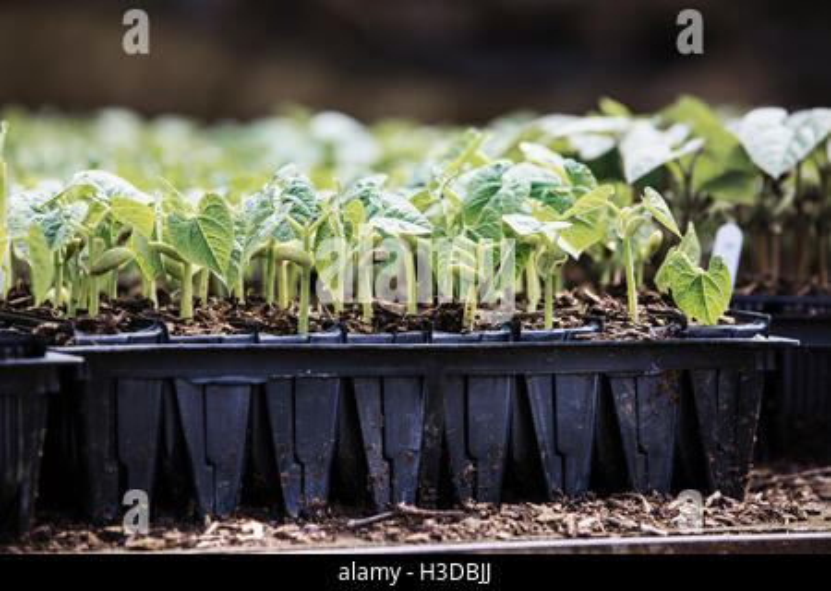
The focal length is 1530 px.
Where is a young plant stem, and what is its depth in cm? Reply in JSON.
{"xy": [800, 228], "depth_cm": 100.8}
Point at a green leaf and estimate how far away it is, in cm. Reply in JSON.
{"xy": [205, 235], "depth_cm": 76.2}
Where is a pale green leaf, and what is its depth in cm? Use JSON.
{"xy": [39, 263], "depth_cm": 73.7}
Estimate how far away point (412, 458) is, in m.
0.755
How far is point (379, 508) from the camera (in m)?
0.752
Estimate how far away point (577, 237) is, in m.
0.803
